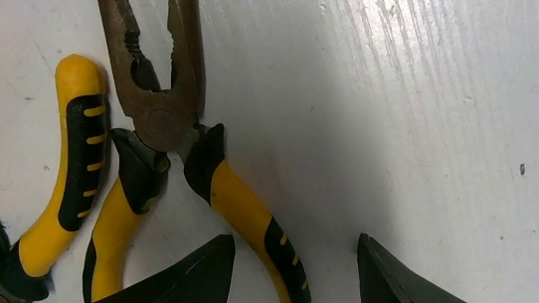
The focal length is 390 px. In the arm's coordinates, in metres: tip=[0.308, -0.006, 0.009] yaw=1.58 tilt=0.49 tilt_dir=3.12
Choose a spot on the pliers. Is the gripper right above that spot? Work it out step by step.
Pliers: at (165, 115)
Where the gripper would land: (294, 243)
Gap right in the image ≈ -0.040 m
Gap up in the image ≈ 0.051 m
Image right, in the arm's axes = (cos(yaw), sin(yaw)) = (cos(1.58), sin(1.58)) = (-0.009, 1.000)
Image up, in the arm's axes = (-sin(yaw), cos(yaw)) = (-1.000, -0.009)
Move = gap right * image right + gap up * image up = -0.040 * (-0.009, 1.000) + 0.051 * (-1.000, -0.009) = (-0.051, -0.040) m
Goal = tip + move = (0.308, -0.006) + (-0.051, -0.040) = (0.257, -0.046) m
Length of the move = sqrt((-0.051)^2 + (-0.040)^2) = 0.065 m
Lined up (within 0.02 m)? 0.065 >= 0.02, so no
